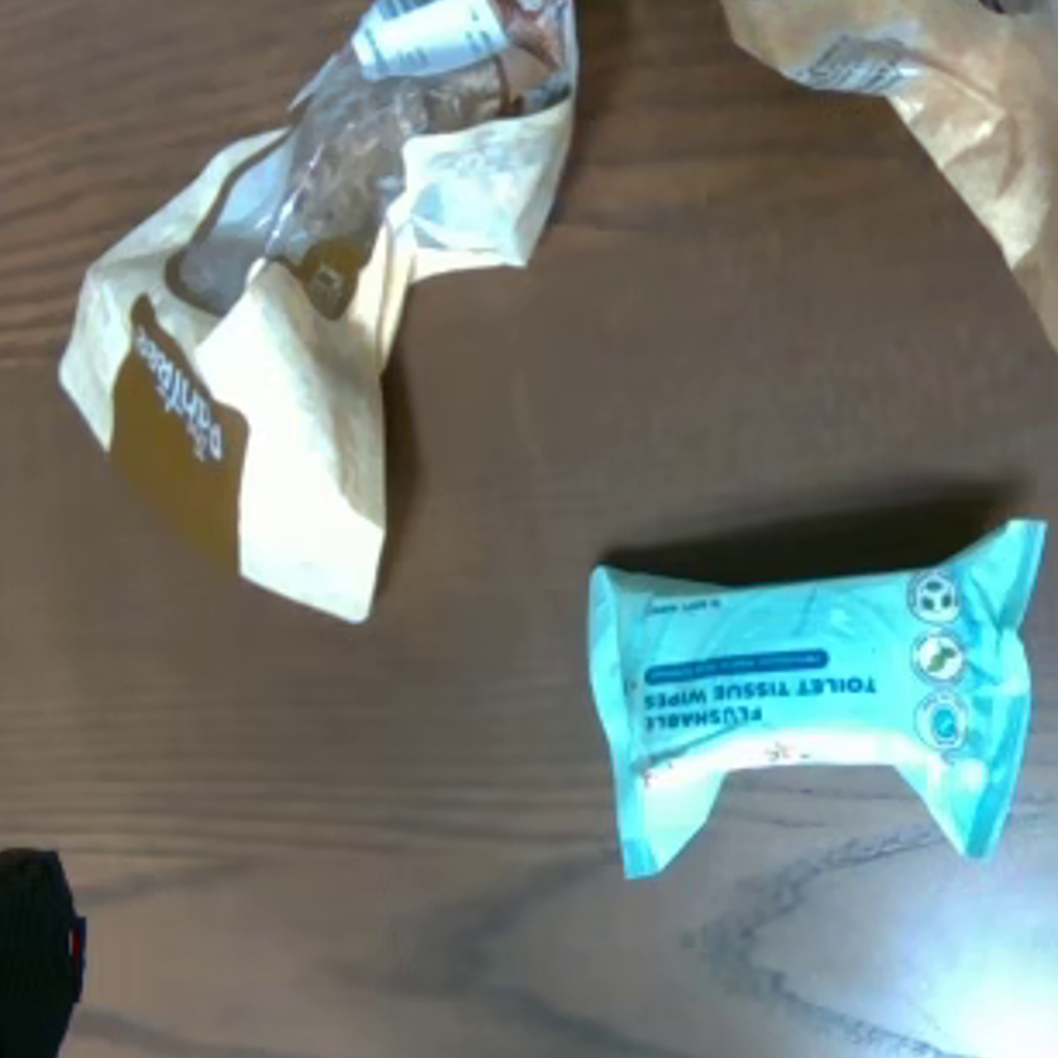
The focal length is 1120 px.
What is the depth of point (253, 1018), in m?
0.379
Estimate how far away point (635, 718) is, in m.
0.296
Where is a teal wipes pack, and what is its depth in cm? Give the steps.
Pixel: (821, 673)
Edges: (600, 713), (1030, 687)
Span in the image = √((1030 - 600)² + (713 - 687)²) = 431 px
Actual span ≈ 11.4 cm
Distance = focal length · actual span / span in the image = 1120 · 11.4 / 431 = 29.6 cm
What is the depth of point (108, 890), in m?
0.393
